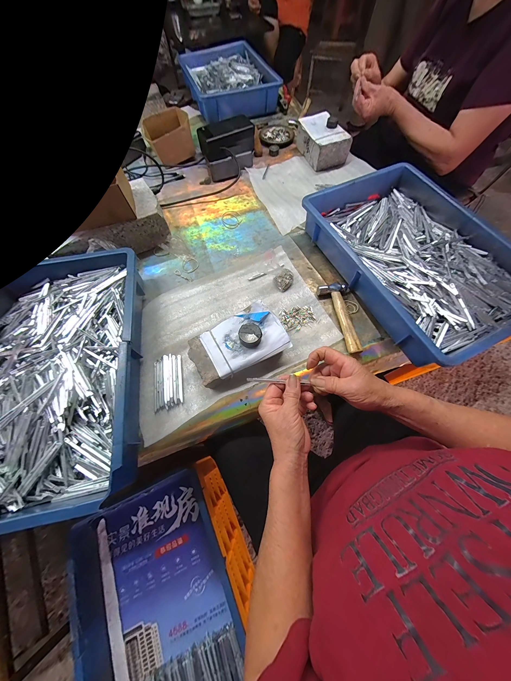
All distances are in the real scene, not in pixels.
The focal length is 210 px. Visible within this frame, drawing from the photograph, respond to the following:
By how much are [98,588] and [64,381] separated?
0.479 m

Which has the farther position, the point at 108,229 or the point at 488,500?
the point at 108,229

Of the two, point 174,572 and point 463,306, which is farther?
point 174,572

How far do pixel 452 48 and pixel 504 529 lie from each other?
3.208 ft

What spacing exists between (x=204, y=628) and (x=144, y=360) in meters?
0.559

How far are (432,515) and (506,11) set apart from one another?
0.917 m

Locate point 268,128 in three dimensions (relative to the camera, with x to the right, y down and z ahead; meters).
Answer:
(0.042, -0.682, 0.692)

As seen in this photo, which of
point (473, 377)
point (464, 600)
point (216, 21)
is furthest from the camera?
point (216, 21)

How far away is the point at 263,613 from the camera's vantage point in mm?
212

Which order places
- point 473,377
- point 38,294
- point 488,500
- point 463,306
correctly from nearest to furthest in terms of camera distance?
point 488,500
point 463,306
point 38,294
point 473,377

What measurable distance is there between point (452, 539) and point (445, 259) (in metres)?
0.459

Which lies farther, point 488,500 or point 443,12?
point 443,12

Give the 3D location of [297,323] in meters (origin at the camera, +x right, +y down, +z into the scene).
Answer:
(0.085, -0.036, 0.436)

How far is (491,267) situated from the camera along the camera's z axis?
404 millimetres

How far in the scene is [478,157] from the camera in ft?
1.906

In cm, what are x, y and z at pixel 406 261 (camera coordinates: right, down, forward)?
(29.9, -15.7, 42.6)

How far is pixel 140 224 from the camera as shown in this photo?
0.459 metres

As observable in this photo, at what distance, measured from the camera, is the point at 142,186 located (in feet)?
1.598

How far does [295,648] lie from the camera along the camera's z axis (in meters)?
0.185

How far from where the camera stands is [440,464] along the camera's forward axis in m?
0.216

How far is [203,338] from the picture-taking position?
379 millimetres

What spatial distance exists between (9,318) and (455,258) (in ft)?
2.804

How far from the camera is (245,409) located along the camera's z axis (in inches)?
14.93
